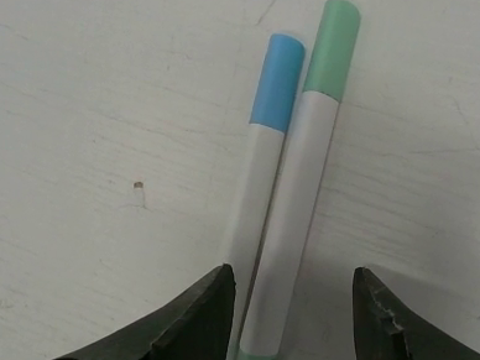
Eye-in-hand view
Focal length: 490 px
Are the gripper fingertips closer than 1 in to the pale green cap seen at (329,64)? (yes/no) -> No.
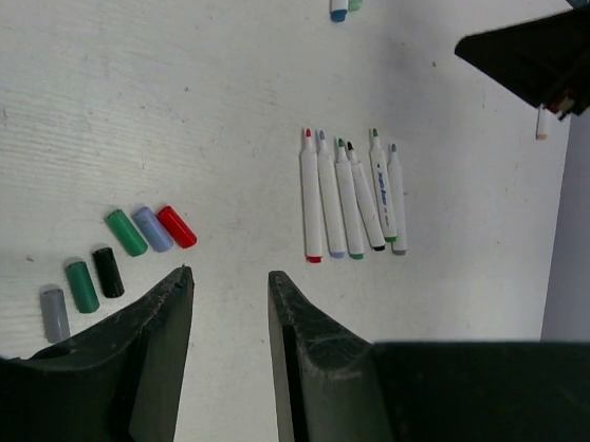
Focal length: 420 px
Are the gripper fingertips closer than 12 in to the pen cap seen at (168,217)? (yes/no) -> Yes.
